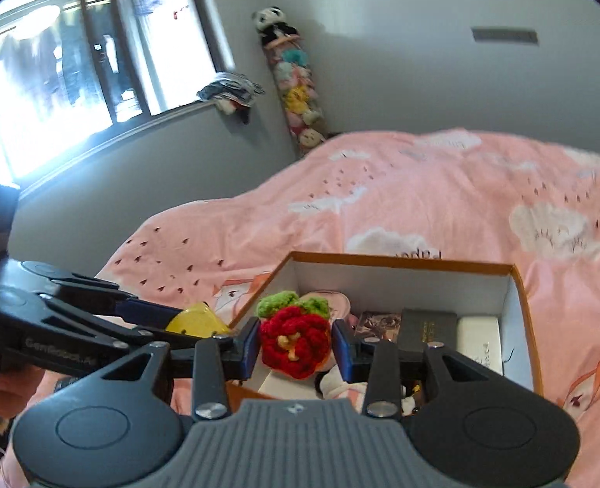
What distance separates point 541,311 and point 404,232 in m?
0.256

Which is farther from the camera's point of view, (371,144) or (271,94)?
(271,94)

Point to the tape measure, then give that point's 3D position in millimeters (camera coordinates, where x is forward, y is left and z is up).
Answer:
[198,323], at (179, 67, -52)

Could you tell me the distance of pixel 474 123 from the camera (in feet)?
4.931

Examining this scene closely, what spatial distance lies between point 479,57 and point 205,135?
1.762 meters

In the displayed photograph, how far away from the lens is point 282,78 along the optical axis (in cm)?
189.3

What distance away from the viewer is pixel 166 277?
518mm

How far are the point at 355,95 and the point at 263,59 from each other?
0.742m

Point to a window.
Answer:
[69, 72]

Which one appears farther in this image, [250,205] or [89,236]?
[89,236]

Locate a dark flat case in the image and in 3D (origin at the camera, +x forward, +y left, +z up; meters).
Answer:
[429, 329], at (0.327, -0.162, -0.106)

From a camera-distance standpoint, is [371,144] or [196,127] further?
[196,127]

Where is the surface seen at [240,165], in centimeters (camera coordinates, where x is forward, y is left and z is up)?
(185.8, 39.0, 52.4)

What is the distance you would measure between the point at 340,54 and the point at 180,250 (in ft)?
6.167

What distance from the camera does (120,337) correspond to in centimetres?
10.8

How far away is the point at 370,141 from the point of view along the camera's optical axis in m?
1.063

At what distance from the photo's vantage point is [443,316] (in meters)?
0.340

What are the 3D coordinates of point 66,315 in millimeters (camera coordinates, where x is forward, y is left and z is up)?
(98, 107, -31)

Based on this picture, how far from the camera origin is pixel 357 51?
1664 millimetres

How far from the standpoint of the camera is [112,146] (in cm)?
116.1
